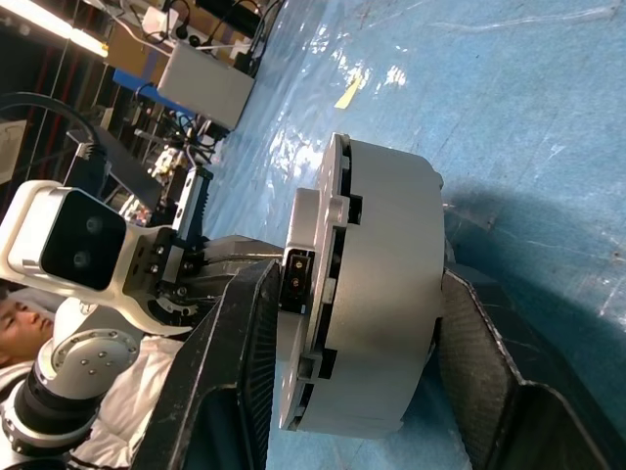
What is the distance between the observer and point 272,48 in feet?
2.446

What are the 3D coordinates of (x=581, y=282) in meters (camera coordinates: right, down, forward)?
(0.066, 0.011, 0.094)

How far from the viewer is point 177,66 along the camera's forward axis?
2.451 ft

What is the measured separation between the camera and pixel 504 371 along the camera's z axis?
0.205ft

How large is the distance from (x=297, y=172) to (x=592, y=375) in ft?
0.868

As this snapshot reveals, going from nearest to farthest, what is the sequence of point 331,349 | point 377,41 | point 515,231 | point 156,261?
point 331,349 < point 515,231 < point 156,261 < point 377,41

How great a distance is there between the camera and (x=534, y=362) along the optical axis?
0.063 metres

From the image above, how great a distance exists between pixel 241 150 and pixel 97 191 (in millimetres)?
459

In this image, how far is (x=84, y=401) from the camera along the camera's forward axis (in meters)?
0.284

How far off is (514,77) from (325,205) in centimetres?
9.2

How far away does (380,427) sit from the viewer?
10.9 centimetres

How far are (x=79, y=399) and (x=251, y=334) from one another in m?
0.283

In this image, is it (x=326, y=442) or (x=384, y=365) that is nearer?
(x=384, y=365)

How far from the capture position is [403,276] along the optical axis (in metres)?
0.093

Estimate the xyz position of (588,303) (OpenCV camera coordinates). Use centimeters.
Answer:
(6.6, 1.6, 9.1)

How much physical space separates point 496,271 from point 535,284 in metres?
0.013

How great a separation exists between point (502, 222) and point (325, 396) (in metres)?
0.075

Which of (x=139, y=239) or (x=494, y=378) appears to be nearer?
(x=494, y=378)

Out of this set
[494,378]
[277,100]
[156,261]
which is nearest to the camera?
[494,378]

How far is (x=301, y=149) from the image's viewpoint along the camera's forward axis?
1.110 feet

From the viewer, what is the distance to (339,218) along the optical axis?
0.312 feet

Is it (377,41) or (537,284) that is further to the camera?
(377,41)

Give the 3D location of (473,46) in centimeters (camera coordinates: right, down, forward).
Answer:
(7.2, -8.3, 16.8)
